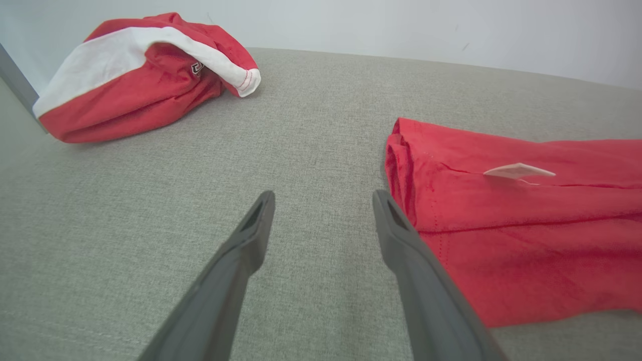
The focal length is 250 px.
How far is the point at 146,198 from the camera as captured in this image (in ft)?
0.609

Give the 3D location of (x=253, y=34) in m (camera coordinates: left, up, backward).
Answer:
(0.159, 0.379, -0.572)

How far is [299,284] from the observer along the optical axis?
0.152 m

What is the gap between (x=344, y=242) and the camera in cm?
16.6

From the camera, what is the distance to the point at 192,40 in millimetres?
224

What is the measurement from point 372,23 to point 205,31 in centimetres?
40.2

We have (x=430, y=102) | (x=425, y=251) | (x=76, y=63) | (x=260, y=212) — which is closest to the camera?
(x=425, y=251)

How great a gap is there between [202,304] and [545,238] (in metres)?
0.197

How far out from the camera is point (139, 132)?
0.752 feet

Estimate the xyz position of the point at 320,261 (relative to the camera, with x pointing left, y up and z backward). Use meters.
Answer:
(0.000, -0.045, -0.159)

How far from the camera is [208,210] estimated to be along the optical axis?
0.590 feet

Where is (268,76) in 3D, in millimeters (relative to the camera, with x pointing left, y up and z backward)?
(68, 152, -317)

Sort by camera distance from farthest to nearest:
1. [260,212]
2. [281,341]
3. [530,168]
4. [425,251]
[530,168]
[281,341]
[260,212]
[425,251]

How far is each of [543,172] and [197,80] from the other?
0.312 metres

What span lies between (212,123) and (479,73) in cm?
37.3

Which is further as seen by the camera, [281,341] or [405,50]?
[405,50]

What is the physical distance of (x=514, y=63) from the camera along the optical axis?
0.550 meters

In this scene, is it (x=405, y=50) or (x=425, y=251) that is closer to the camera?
(x=425, y=251)

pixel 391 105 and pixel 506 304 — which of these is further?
pixel 391 105

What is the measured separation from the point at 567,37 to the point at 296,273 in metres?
0.772

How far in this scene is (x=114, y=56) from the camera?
21.1 centimetres

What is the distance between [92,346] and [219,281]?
0.138 metres

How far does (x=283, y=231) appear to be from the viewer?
17.1cm
